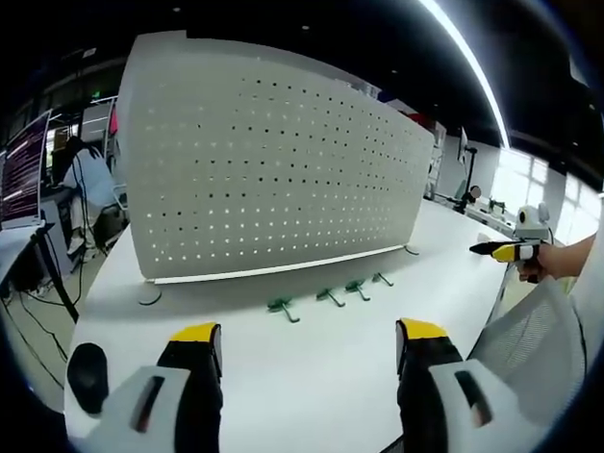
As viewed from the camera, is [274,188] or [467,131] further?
[467,131]

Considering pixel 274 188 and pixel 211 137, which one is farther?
pixel 274 188

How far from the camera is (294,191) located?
34.8cm

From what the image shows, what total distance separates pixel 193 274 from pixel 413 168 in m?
0.57

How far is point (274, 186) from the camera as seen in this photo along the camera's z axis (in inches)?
12.88

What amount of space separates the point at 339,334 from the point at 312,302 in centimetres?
7.8

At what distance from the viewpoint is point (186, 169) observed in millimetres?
251

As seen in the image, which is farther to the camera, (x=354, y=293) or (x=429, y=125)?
(x=429, y=125)

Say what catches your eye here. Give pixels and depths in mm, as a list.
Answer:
- white counter (314, 379): 191 mm
- upright perforated mounting plate (275, 167): 315 mm

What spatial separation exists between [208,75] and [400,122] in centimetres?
41.4

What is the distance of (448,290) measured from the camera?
0.38 m

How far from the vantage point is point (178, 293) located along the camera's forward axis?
11.14 inches

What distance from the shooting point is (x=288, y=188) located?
13.37 inches

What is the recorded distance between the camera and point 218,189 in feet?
0.94

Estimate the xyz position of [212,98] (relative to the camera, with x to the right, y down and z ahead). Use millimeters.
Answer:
(-128, -181, 226)

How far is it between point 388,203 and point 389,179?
2.49 inches

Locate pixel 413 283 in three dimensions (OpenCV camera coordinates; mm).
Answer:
(256, 131, 407)

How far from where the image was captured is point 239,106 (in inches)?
9.78
